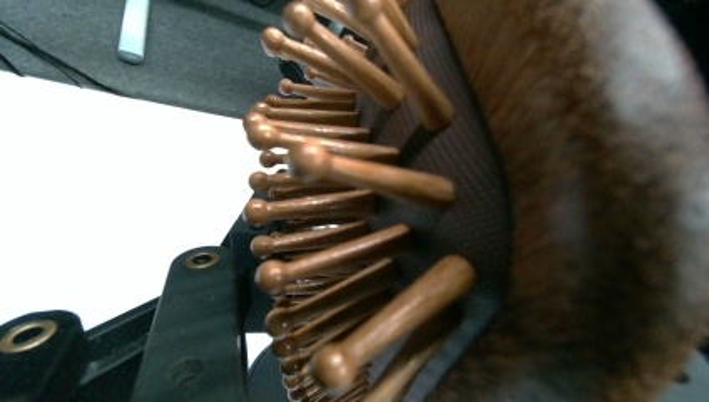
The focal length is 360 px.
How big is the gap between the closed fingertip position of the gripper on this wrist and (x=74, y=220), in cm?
20.9

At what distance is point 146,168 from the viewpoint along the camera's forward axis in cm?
26.3

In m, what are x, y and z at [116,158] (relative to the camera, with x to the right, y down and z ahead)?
(-0.170, -0.030, 0.257)

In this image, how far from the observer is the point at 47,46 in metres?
1.010

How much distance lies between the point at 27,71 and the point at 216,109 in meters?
0.477

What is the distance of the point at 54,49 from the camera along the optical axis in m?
1.013

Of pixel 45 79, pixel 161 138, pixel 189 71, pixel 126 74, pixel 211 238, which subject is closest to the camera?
pixel 211 238

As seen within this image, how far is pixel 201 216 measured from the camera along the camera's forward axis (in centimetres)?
26.3

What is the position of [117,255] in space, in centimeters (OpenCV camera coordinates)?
(-14.4, 3.3, 22.0)

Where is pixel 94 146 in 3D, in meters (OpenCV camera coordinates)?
(-0.183, -0.038, 0.253)

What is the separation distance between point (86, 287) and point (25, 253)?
0.115ft

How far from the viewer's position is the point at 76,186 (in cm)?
22.9

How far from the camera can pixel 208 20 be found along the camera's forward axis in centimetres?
143.1

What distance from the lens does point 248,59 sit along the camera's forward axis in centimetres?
143.3

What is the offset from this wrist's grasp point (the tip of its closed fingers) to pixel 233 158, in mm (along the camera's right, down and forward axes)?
(-114, -39, 202)

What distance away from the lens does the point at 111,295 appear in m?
0.206

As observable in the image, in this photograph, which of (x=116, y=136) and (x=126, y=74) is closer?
(x=116, y=136)

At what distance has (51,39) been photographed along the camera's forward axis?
3.359 feet

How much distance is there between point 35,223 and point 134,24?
1.234 m

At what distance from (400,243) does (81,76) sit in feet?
4.171

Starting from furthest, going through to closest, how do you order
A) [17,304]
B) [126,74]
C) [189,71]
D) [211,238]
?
[189,71]
[126,74]
[211,238]
[17,304]

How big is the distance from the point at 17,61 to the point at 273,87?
0.742m

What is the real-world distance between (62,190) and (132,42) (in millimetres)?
1136

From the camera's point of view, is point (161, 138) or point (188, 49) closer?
point (161, 138)

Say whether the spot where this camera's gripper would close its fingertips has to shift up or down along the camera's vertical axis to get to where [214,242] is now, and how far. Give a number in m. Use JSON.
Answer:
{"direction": "down", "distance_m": 0.027}

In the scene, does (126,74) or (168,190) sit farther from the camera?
(126,74)
